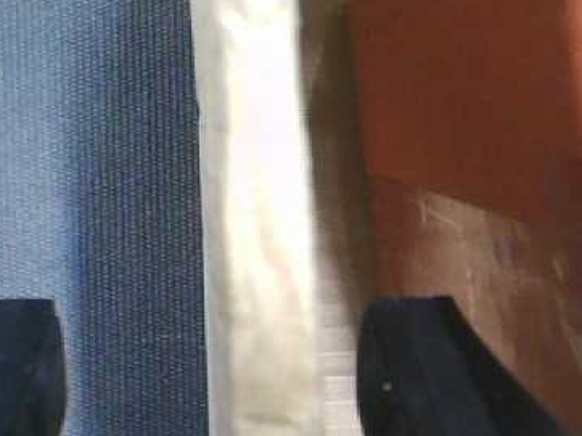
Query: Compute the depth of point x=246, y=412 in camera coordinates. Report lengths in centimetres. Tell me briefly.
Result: 7.8 cm.
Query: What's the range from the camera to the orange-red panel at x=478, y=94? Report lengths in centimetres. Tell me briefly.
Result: Estimated at 14.3 cm.
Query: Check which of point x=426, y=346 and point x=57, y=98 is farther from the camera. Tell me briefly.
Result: Point x=57, y=98 lies farther out.
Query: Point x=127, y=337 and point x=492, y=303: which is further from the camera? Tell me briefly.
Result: point x=127, y=337
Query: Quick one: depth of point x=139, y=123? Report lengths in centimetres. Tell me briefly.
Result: Somewhere near 24.6 cm.
